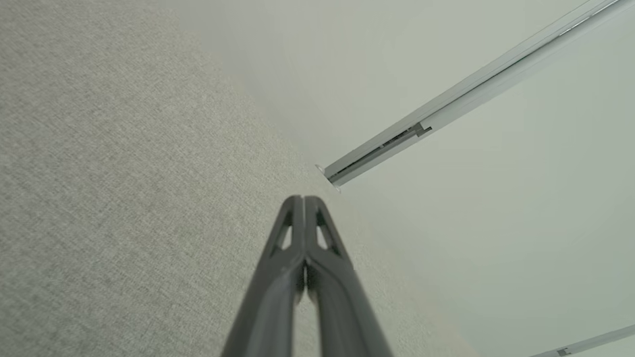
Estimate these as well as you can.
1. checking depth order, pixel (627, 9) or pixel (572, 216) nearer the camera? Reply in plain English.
In the comparison between pixel (627, 9) and pixel (572, 216), the closer to the camera is pixel (627, 9).
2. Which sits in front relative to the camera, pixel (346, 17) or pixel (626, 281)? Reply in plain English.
From the camera's viewpoint, the closer of pixel (346, 17) and pixel (626, 281) is pixel (346, 17).
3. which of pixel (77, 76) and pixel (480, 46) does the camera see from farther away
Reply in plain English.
Between pixel (77, 76) and pixel (480, 46), the greater distance from the camera belongs to pixel (480, 46).
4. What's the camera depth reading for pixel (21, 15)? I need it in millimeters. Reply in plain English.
Pixel (21, 15) lies at roughly 193 millimetres from the camera.
